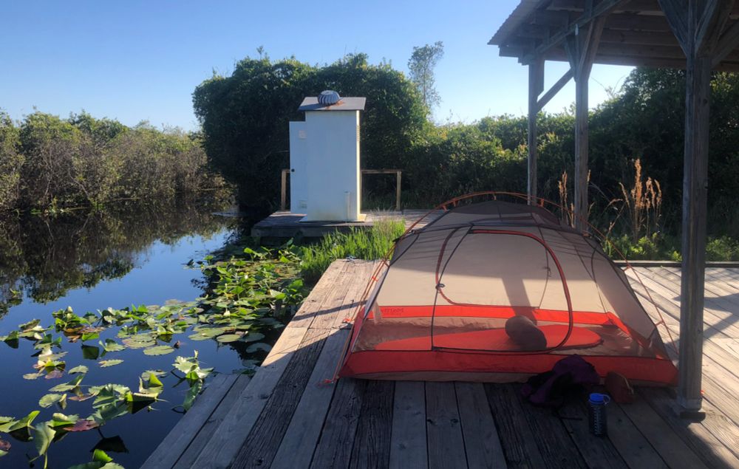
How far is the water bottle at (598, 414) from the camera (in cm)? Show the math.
Edge pixels: (599, 392), (596, 436)
Physical size ≈ 19.5 cm
Apparent size = √((599 - 596)² + (436 - 392)²) = 44 px
Focal length ≈ 580 px
Distance = focal length · physical size / apparent size = 580 · 19.5 / 44 = 257.0 cm
